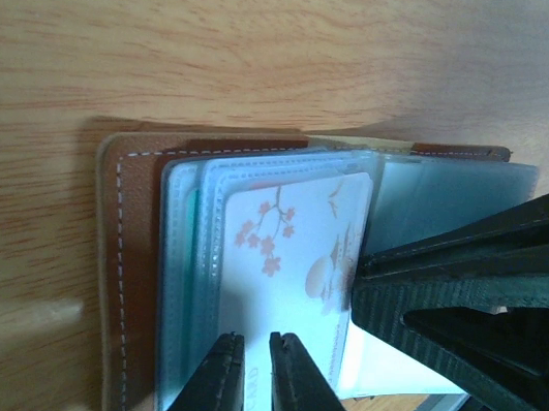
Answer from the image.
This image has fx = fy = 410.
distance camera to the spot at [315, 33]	0.105 m
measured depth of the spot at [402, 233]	0.138 m
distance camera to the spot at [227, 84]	0.090 m
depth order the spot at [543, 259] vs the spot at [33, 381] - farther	the spot at [543, 259]
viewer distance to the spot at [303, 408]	0.061 m
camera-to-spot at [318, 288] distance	0.115 m
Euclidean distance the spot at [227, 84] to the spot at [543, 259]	0.090 m
